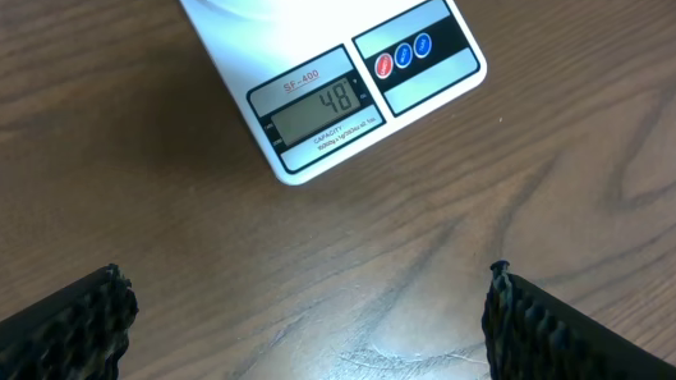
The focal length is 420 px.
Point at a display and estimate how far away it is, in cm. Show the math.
Location: (330, 102)
Edge pixels: (278, 130), (353, 91)
Size in the image = sqrt((353 - 278)**2 + (130 - 91)**2) = 85 px
Physical size ~ 5.1 cm
Depth = focal length * physical size / size in the image = 420 * 5.1 / 85 = 25.2 cm
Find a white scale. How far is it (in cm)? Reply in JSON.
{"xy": [339, 41], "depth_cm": 25.2}
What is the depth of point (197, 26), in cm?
24.6
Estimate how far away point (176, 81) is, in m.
0.263
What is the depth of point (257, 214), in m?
0.252
